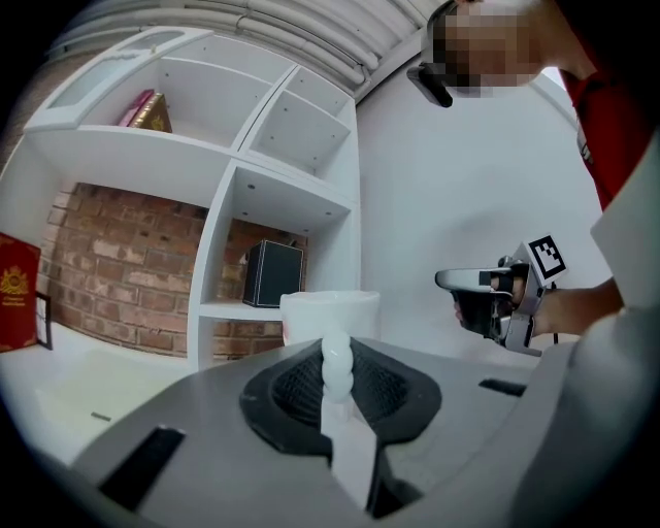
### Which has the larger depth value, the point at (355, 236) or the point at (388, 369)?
point at (355, 236)

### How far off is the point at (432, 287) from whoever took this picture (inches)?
19.4

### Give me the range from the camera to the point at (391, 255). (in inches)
26.0

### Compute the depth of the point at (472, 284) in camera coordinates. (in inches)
6.3

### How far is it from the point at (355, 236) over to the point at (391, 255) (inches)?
14.7

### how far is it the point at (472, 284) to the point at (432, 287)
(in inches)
14.9

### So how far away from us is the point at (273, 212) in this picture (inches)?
15.1

